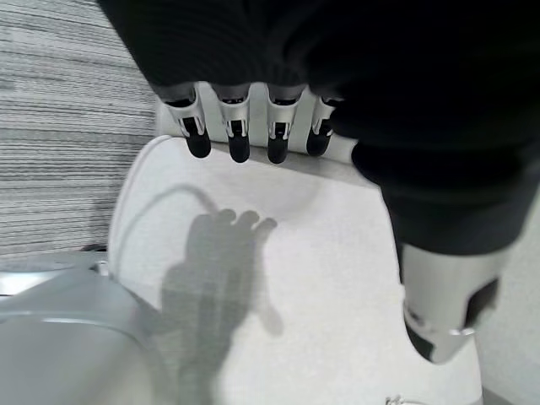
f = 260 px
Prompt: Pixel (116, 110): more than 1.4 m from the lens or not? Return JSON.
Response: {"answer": false}

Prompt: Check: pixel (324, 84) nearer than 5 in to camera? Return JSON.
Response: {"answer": true}

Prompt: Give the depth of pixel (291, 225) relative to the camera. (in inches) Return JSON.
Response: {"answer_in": 11.8}

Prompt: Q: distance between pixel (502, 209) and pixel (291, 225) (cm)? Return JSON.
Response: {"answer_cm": 24.5}

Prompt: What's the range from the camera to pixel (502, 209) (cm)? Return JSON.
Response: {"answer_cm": 5.8}

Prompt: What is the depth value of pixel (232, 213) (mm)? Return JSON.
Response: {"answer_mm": 283}

